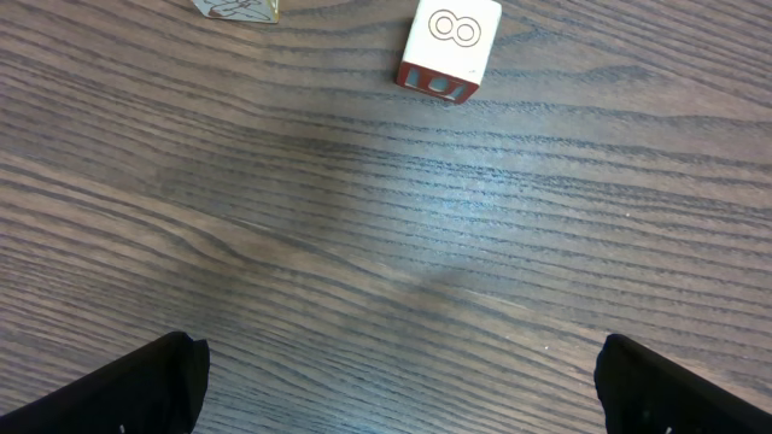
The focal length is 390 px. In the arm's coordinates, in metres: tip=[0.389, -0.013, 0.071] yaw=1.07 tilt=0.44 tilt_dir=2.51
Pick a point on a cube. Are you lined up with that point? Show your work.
Cube: at (451, 37)
Going straight down, the gripper lands at: (374, 292)
Gap right in the picture ≈ 0.026 m
Gap up in the picture ≈ 0.099 m
Picture right, in the arm's axes = (cos(yaw), sin(yaw)) = (cos(1.07), sin(1.07)) = (0.480, 0.877)
Picture up, in the arm's axes = (-sin(yaw), cos(yaw)) = (-0.877, 0.480)
Move = gap right × picture right + gap up × picture up = 0.026 × (0.480, 0.877) + 0.099 × (-0.877, 0.480) = (-0.074, 0.070) m
Goal = tip + move = (0.389, -0.013) + (-0.074, 0.070) = (0.315, 0.057) m
Distance to move = √((-0.074)² + 0.070²) = 0.102 m
Lined up (within 0.02 m)? 0.102 ≥ 0.02, so no
